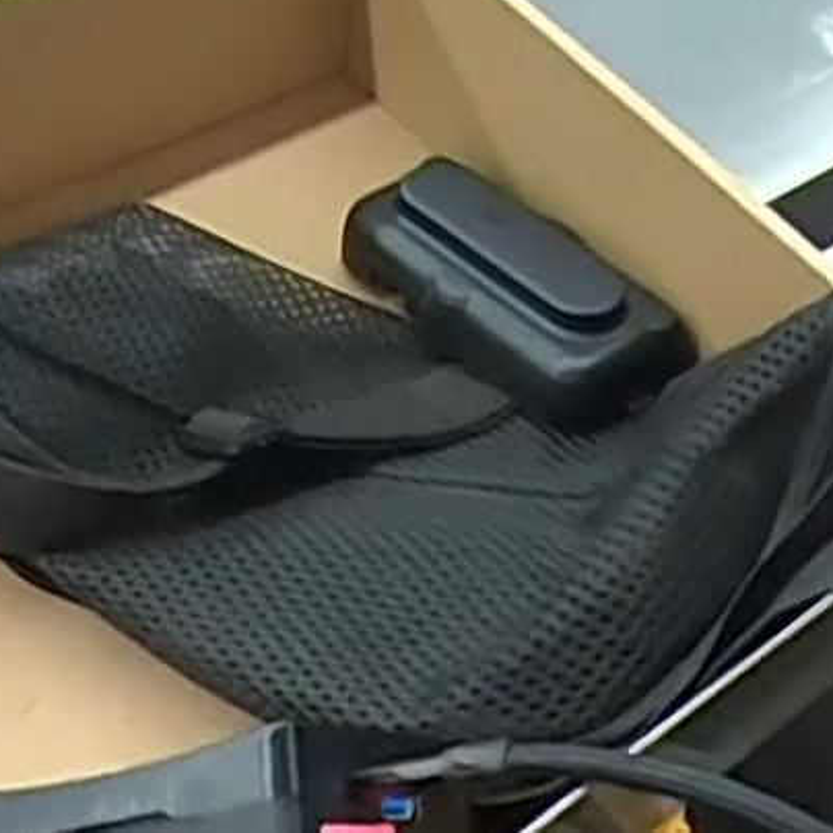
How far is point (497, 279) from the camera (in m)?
0.408
